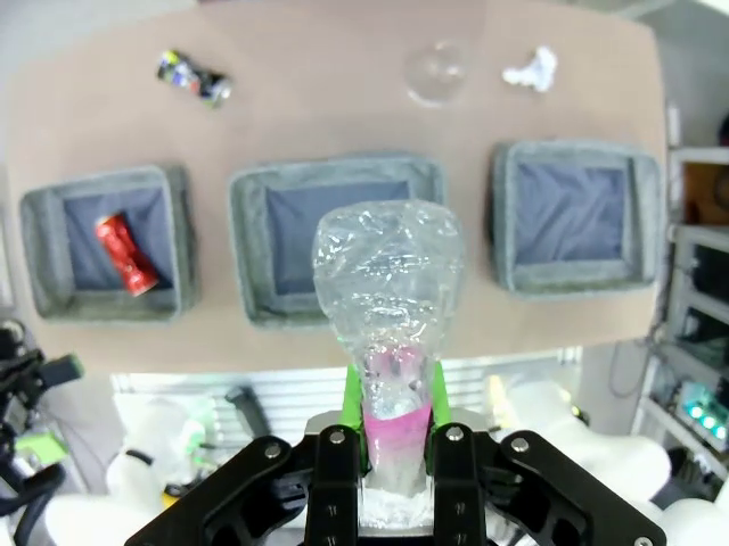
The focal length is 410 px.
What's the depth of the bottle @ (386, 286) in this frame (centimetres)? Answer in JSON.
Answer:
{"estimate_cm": 12.1}
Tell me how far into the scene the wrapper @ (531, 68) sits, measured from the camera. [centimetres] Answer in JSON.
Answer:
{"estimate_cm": 53.7}
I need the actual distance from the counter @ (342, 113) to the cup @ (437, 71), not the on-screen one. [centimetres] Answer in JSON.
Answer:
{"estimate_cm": 15.5}
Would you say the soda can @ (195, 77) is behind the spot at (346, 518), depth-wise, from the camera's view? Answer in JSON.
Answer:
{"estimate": true}
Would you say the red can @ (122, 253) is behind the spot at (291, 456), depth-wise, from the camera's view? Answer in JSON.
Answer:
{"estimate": true}
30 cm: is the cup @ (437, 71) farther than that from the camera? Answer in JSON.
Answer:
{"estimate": true}
